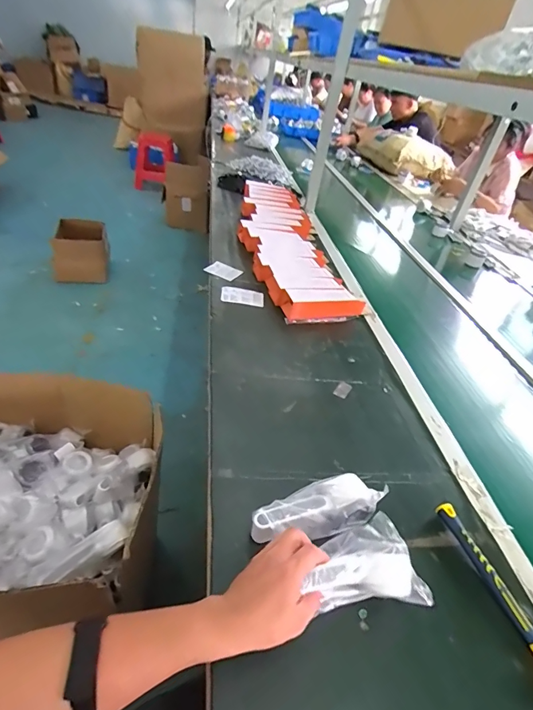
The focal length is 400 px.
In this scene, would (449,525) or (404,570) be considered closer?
(404,570)

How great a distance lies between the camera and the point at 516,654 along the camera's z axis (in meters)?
0.447

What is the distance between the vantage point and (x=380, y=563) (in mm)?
456

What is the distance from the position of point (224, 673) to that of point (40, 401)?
751 mm

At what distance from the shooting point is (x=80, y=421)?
98.4 cm

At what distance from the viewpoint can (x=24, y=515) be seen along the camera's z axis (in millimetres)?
654

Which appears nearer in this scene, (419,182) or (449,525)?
(449,525)

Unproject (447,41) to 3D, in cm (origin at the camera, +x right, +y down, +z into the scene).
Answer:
(63.5, -110.2, 139.4)

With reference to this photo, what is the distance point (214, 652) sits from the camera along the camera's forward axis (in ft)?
1.215

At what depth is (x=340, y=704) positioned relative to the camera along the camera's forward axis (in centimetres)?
40.7

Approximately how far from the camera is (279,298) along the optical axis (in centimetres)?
101.7

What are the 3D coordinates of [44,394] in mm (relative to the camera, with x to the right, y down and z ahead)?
(-514, 91, 920)

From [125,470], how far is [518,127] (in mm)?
2372

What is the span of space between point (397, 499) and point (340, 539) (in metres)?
0.164

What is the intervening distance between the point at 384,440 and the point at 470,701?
36.2cm

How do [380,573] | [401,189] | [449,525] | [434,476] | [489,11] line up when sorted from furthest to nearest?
[401,189] > [489,11] > [434,476] > [449,525] > [380,573]

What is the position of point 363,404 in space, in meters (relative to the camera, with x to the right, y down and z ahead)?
(0.190, 0.097, 0.778)

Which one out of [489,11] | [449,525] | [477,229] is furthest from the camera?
[477,229]

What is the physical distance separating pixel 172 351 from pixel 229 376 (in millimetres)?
1322

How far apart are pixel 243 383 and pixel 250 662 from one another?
43.5cm

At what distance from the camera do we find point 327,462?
0.648 m

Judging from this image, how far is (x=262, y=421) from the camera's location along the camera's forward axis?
0.692 meters

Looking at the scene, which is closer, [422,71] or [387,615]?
[387,615]
